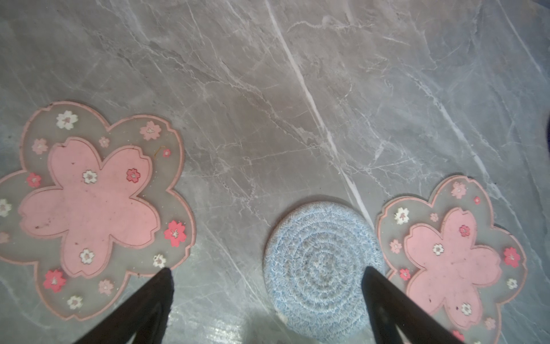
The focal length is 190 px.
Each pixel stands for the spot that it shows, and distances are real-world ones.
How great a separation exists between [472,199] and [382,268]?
0.368 ft

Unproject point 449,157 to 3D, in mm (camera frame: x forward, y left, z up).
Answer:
(185, -174, 10)

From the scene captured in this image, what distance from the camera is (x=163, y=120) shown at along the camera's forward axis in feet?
0.523

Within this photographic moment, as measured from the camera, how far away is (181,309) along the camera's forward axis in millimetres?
154

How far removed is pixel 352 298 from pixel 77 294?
0.722 feet

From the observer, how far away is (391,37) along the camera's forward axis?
187 millimetres

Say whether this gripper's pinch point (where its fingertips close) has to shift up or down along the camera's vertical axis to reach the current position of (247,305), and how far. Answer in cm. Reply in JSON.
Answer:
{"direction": "down", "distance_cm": 5.5}

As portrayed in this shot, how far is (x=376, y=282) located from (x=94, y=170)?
0.203m

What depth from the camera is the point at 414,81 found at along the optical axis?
0.186 metres

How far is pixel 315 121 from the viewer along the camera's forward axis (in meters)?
0.174

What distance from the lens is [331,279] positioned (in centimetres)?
16.5

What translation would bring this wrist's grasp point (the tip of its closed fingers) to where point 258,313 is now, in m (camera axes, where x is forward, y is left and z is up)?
(0.066, 0.007, -0.061)

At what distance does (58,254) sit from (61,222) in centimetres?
2.3

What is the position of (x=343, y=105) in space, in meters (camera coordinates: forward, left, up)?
(0.178, -0.070, 0.055)

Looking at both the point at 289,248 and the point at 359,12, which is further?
the point at 359,12

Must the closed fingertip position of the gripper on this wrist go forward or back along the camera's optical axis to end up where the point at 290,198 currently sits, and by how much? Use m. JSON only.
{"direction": "forward", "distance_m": 0.073}

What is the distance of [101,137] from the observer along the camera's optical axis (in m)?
0.156

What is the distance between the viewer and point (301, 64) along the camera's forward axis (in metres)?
0.175

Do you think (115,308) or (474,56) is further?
(474,56)

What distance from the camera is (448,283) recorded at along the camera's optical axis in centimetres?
17.8

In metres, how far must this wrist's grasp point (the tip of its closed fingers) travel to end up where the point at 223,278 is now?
0.081

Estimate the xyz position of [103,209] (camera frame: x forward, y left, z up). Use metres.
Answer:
(0.152, 0.130, -0.030)

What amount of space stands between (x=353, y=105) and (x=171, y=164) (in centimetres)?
16.8

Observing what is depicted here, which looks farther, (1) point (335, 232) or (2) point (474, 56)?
(2) point (474, 56)

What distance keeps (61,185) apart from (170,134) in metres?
0.089
